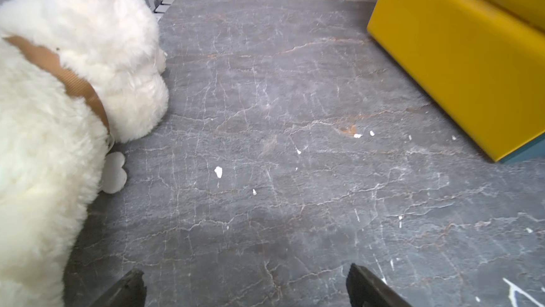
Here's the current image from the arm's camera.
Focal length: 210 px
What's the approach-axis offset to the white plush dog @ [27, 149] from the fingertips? About 31 mm along the axis.
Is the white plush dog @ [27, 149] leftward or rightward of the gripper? Hmm, left.
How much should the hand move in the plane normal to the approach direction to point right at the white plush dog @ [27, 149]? Move 106 mm to the left and 48 mm up.
